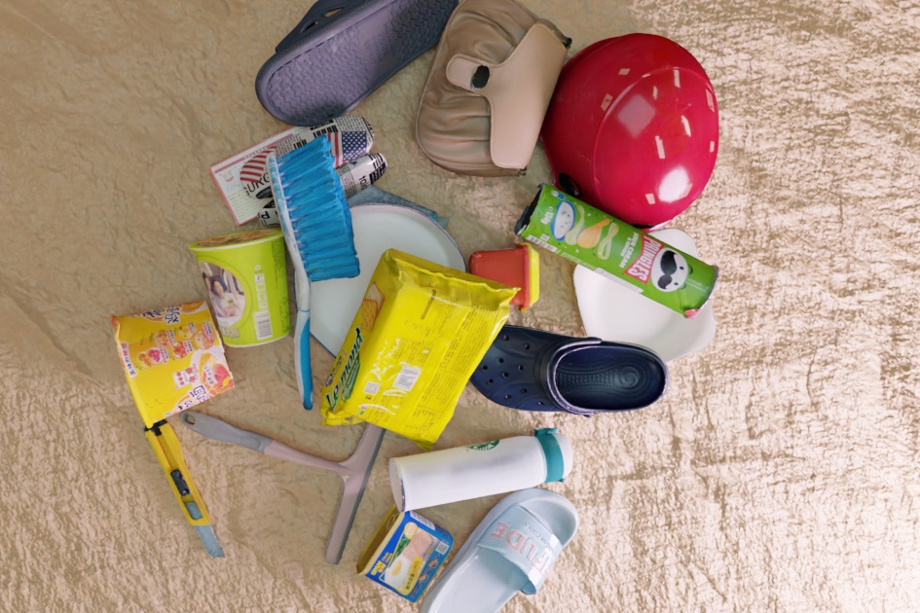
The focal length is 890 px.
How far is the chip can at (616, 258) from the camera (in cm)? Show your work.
Edge pixels: (527, 206), (711, 295)
True size across the line of sight ~ 24.1 cm
Size in the image = sqrt((711 - 527)**2 + (295 - 206)**2) = 204 px
Depth = focal length * true size / size in the image = 890 * 24.1 / 204 = 105.1 cm
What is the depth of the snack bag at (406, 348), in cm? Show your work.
Edge pixels: (452, 268), (382, 428)
True size across the line of sight ~ 20.1 cm
Size in the image = sqrt((452 - 382)**2 + (428 - 268)**2) = 175 px
Depth = focal length * true size / size in the image = 890 * 20.1 / 175 = 102.2 cm
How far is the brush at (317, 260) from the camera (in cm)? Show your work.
Edge pixels: (277, 157), (310, 410)
True size across the line of sight ~ 28.9 cm
Size in the image = sqrt((310 - 277)**2 + (410 - 157)**2) = 255 px
Depth = focal length * true size / size in the image = 890 * 28.9 / 255 = 100.9 cm
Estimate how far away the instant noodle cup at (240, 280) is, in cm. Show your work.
Edge pixels: (234, 232), (259, 345)
True size across the line of sight ~ 13.5 cm
Size in the image = sqrt((259 - 234)**2 + (345 - 232)**2) = 116 px
Depth = focal length * true size / size in the image = 890 * 13.5 / 116 = 103.6 cm
